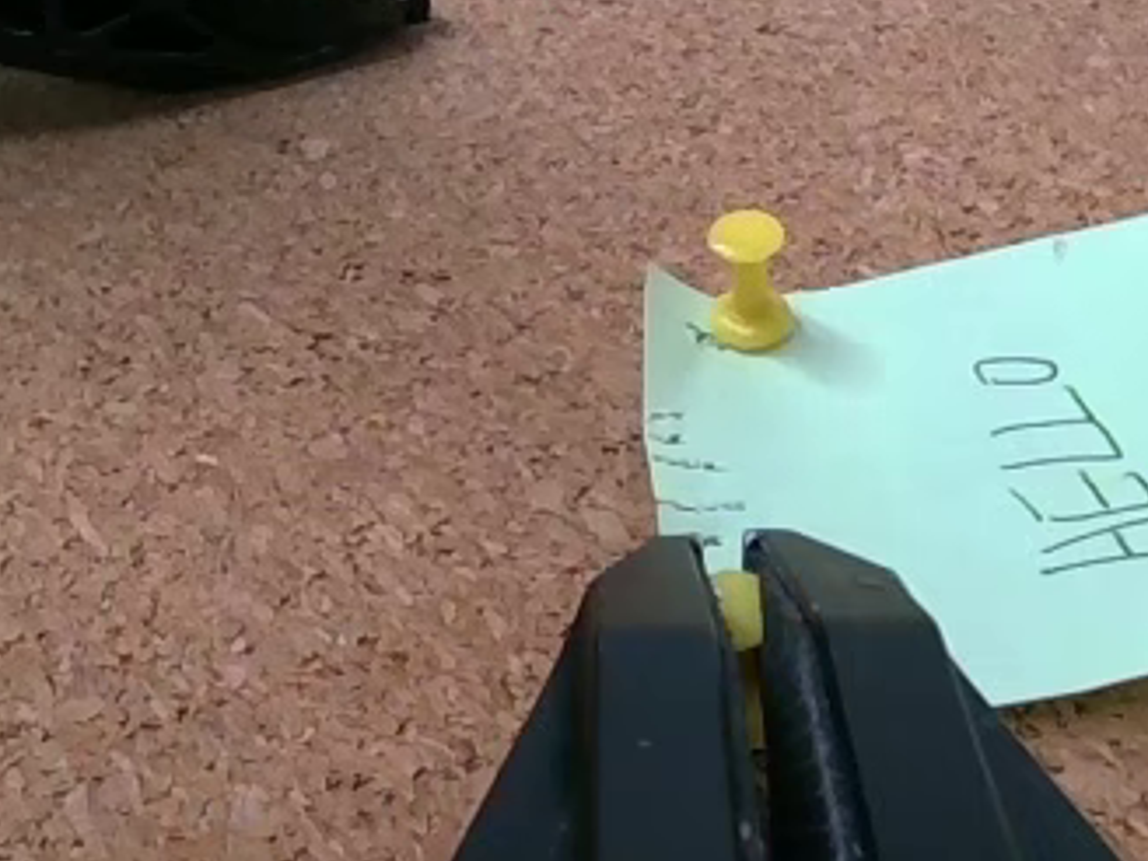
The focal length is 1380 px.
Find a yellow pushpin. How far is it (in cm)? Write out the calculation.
Position in the image: (750, 236)
Edge pixels: (747, 211), (753, 351)
Size in the image = √((753 − 747)² + (351 − 211)²) = 140 px
Real size ≈ 1.4 cm
Distance = focal length × real size / size in the image = 1380 × 1.4 / 140 = 13.8 cm
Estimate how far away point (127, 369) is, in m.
0.14
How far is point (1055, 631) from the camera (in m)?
0.10
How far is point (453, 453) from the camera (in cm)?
12.7
